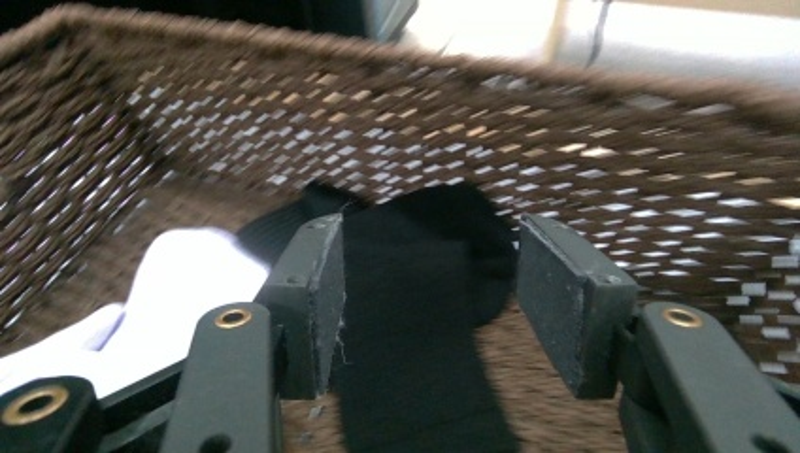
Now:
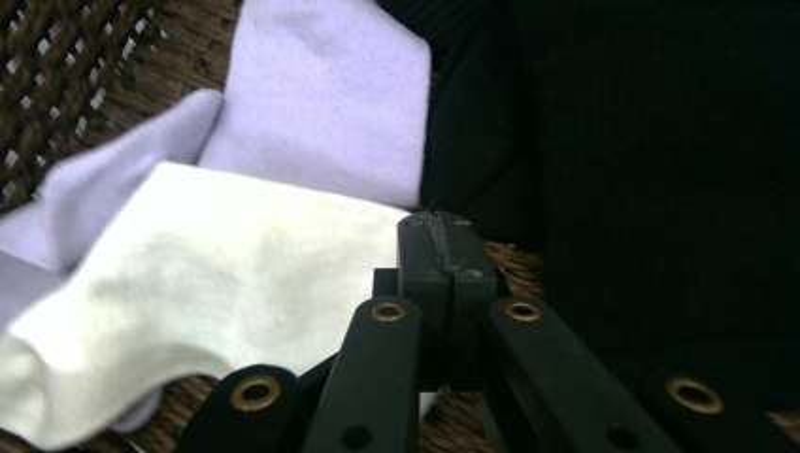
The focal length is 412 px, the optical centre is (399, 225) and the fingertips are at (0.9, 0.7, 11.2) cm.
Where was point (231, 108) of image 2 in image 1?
[128, 316]
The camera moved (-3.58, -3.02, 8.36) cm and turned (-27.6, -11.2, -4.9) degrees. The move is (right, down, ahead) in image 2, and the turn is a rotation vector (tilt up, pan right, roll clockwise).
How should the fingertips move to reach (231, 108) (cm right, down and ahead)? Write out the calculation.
Same point in image 1: (128, 316)
Lens distortion: small, but there's too little parallax to triangulate reliably
Depth ≈ 15.5 cm
Right of the camera = (x − centre x) × depth / focal length = (231 − 399) × 15.5 / 412 = -6.3 cm
Down from the camera = (y − centre y) × depth / focal length = (108 − 225) × 15.5 / 412 = -4.4 cm
Offset = (right, down, depth) − fingertips = (-6.3, -4.4, 15.5) − (0.9, 0.7, 11.2) = (-7.2, -5.1, 4.3) cm
Is that point where the fingertips would close? no
